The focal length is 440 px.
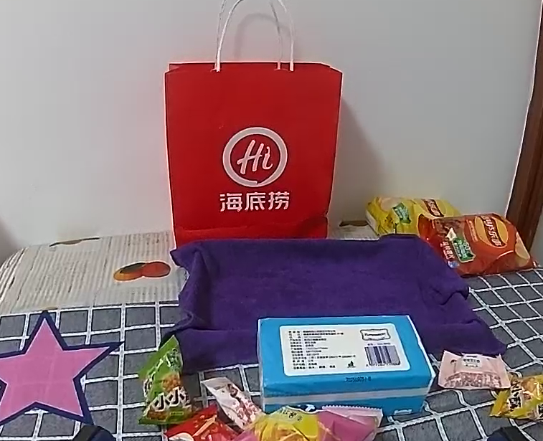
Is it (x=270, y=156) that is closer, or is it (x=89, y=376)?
(x=89, y=376)

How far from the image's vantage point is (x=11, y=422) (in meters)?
0.346

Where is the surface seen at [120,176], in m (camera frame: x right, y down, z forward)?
(-0.239, -0.077, 0.673)

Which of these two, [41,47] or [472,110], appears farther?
[472,110]

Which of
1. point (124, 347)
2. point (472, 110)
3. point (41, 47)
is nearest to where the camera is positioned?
point (124, 347)

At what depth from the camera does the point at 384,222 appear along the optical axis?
70.1 centimetres

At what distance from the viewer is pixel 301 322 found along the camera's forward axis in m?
0.417

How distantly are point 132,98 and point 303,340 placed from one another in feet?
1.474

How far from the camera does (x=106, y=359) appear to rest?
43.9 cm

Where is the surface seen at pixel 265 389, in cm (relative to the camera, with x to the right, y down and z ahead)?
(-0.6, 14.1, 35.1)

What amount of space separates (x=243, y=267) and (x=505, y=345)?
1.176 ft

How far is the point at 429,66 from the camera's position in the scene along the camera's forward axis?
0.705 meters

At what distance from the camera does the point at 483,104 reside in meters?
0.756

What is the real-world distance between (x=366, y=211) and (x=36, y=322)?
54.9cm

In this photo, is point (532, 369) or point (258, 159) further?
point (258, 159)

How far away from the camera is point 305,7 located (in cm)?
62.6

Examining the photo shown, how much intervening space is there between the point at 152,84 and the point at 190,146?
0.152 metres

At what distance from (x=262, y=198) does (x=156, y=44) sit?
283 millimetres

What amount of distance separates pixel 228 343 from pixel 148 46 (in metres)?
0.443

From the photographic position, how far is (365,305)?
54.0 cm

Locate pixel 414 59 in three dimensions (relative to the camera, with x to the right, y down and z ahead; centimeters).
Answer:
(23.5, -28.4, 69.5)

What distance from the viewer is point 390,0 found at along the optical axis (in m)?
0.643

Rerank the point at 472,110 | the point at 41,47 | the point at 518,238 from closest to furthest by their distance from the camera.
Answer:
the point at 41,47
the point at 518,238
the point at 472,110
